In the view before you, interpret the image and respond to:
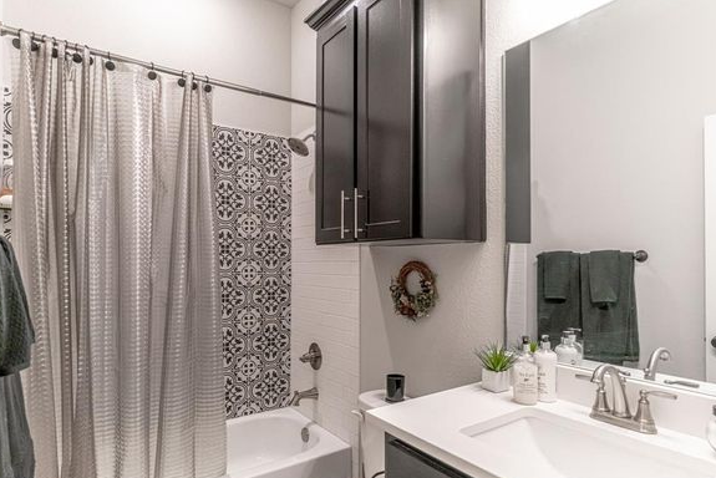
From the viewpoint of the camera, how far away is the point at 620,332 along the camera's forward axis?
1.11 meters

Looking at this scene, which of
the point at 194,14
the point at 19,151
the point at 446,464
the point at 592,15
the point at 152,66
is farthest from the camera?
the point at 194,14

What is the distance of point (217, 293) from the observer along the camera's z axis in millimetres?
1831

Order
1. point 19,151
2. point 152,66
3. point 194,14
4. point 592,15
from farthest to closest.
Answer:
point 194,14 > point 152,66 > point 19,151 > point 592,15

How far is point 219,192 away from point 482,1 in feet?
5.37

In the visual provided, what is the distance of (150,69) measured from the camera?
182 centimetres

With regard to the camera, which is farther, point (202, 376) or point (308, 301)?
point (308, 301)

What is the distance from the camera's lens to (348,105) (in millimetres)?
1589

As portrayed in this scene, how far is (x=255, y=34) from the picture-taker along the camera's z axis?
2621 millimetres

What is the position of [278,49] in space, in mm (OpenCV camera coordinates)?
(-498, -1192, 2709)

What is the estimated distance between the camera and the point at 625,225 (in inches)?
43.5

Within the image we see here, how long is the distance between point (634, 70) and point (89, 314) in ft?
6.16

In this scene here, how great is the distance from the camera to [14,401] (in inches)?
40.2

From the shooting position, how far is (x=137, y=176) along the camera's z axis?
1712 millimetres

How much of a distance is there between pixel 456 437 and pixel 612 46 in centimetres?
107

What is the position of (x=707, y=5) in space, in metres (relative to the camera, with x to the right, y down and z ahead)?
(0.79, -0.53, 0.95)

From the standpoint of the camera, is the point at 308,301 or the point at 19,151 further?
the point at 308,301

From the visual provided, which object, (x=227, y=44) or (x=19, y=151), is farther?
(x=227, y=44)

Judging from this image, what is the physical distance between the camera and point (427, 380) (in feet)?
5.53

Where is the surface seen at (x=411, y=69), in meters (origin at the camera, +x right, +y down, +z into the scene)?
(0.16, -0.51, 1.28)

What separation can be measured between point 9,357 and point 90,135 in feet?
3.24

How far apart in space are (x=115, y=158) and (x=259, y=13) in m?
1.47

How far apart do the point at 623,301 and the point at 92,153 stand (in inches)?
71.1
